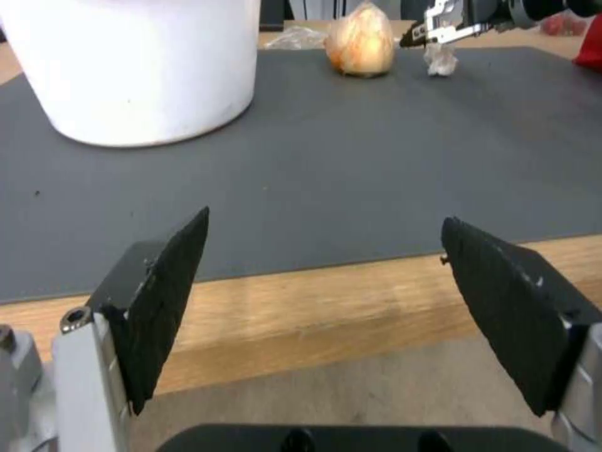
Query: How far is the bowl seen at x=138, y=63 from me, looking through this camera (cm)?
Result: 20.4 cm.
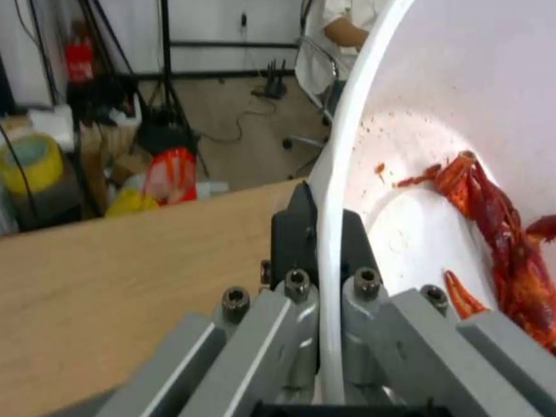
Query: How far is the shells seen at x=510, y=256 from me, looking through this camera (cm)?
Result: 18.4 cm.
